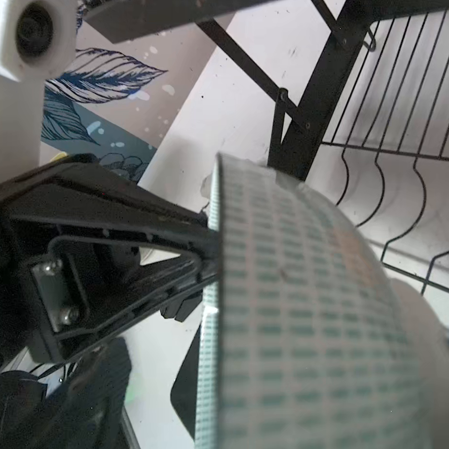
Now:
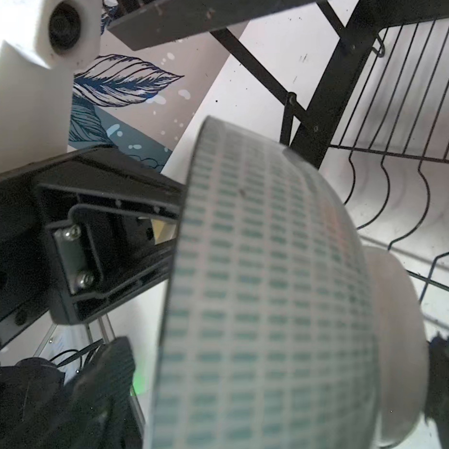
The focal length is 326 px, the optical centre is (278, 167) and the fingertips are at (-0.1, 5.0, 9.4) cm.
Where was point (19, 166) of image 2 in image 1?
out of view
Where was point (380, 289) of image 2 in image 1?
[409, 318]
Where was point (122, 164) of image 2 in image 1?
[107, 184]
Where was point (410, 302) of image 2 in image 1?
[432, 323]
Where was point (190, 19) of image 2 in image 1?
[177, 7]
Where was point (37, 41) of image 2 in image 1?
[2, 50]
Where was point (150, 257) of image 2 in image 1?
[141, 283]
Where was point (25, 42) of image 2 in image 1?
out of view
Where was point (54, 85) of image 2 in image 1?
[23, 97]
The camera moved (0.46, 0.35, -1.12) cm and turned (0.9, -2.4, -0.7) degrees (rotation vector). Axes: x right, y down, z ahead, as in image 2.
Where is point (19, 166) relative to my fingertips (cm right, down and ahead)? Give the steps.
Same point in image 1: out of view, so can't triangulate
Depth by eye ≈ 14.5 cm
Right of the camera = (x - centre x) * depth / focal length = (19 - 278) * 14.5 / 326 = -11.5 cm
Down from the camera = (y - centre y) * depth / focal length = (166 - 167) * 14.5 / 326 = 0.0 cm
Offset = (right, down, depth) - fingertips = (-11.5, 0.0, 14.5) - (-0.1, 5.0, 9.4) = (-11.4, -5.0, 5.1) cm
Between the fingers? no
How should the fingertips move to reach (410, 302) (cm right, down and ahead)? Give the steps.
Same point in image 1: (432, 323)
Lens distortion: small
Without the rotation = (432, 323) rotated by (-0.9, 2.4, 0.7) degrees = (448, 335)
Shift in x = 448 - 410 = 38 px
Pixels from centre = 448 - 278 = 170 px
Depth = (focal length * move right - pixels from centre * move ahead) / shift = (326 * 0.46 - 170 * (-1.12)) / 38 = (149.96 - (-190.4)) / 38 = 340.36 / 38 = 9.0 cm
Right of the camera ≈ 3.6 cm
Down from the camera ≈ 3.5 cm
Offset = (right, down, depth) - fingertips = (3.6, 3.5, 9.0) - (-0.1, 5.0, 9.4) = (3.7, -1.5, -0.4) cm
Between the fingers? maybe
